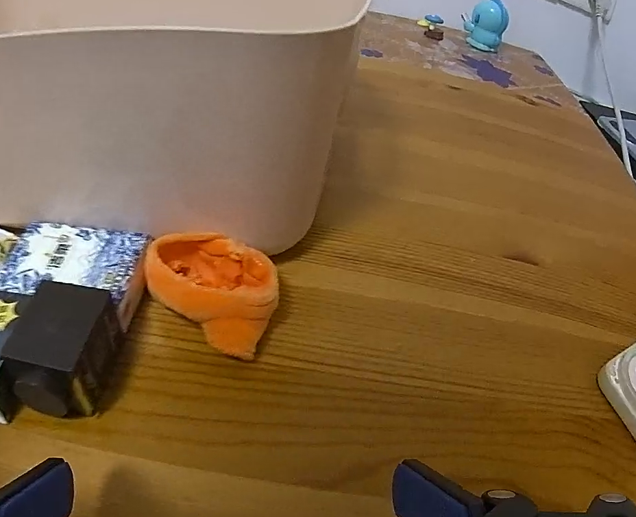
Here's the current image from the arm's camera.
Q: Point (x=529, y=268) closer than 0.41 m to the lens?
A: Yes.
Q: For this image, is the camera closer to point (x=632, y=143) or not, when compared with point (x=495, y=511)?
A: No.
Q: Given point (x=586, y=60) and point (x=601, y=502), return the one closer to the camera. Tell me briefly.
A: That would be point (x=601, y=502).
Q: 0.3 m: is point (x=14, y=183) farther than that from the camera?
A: No.
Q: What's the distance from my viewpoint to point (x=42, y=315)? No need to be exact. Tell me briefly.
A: It's about 0.17 m away.
